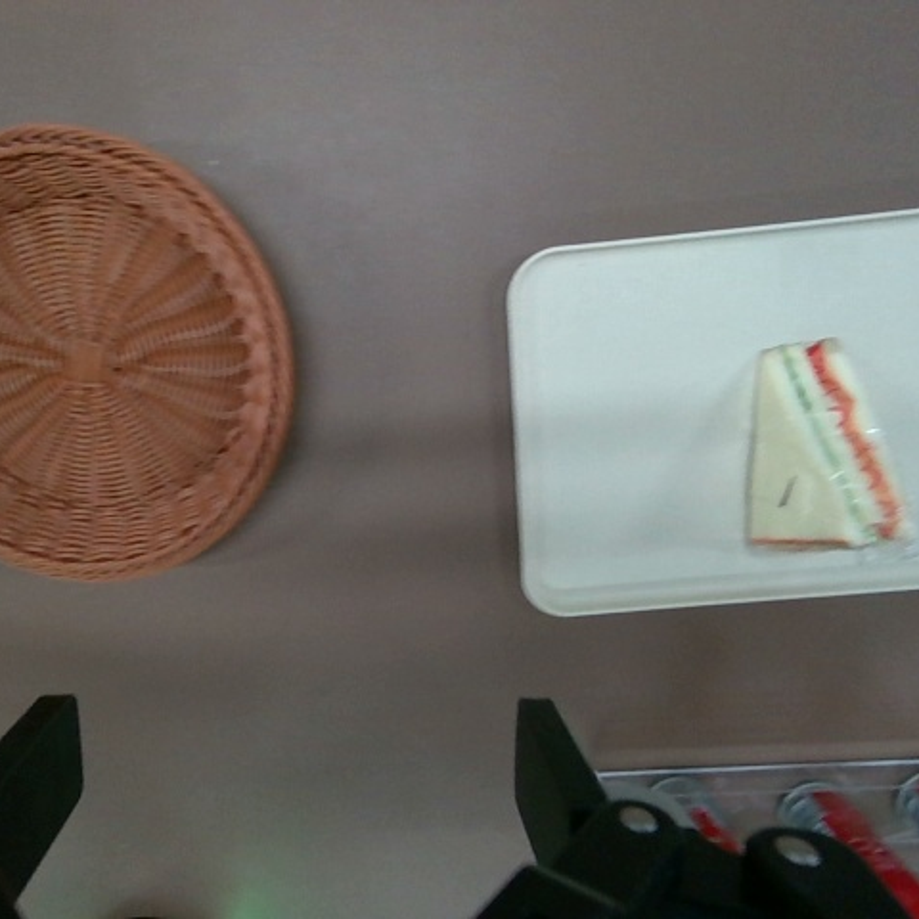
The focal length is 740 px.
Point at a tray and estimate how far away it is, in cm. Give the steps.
Location: (625, 422)
Edge pixels: (731, 230), (759, 600)
Apparent size = sqrt((759 - 731)^2 + (600 - 230)^2) = 371 px
Actual size ≈ 26.8 cm
Distance from the camera = focal length * actual size / apparent size = 740 * 26.8 / 371 = 53.5 cm
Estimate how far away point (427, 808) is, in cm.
61.6
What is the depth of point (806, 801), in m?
0.58
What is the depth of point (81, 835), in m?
0.64
